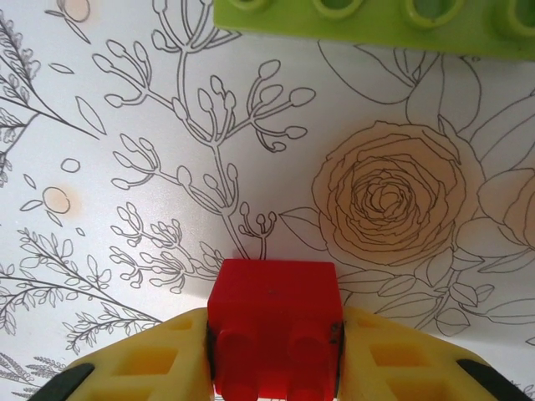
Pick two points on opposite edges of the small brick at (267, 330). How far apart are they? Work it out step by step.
Physical span ~ 3.1 cm
Endpoints: (210, 330), (340, 330)
Span in the image = 340 - 210 = 130 px
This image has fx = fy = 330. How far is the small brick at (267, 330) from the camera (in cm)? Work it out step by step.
Depth = focal length * physical span / span in the image = 330 * 3.1 / 130 = 7.9 cm
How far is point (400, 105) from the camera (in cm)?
7.4
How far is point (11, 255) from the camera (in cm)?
11.1
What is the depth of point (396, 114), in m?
0.074
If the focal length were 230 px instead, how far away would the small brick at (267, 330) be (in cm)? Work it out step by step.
Depth = focal length * physical span / span in the image = 230 * 3.1 / 130 = 5.5 cm
